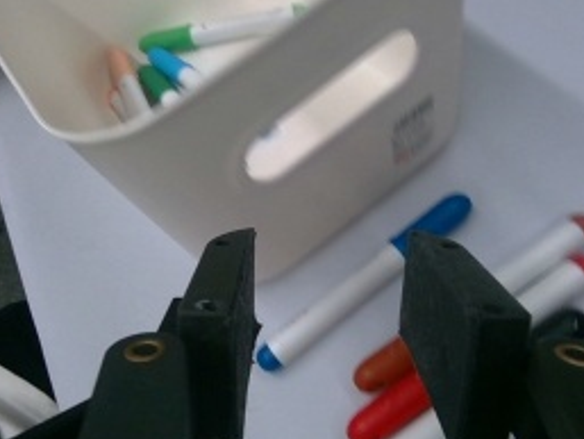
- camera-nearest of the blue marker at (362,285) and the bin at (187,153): the bin
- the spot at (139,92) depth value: 0.347 metres
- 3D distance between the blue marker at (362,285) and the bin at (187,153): 0.123 metres
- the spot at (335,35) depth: 0.166 metres
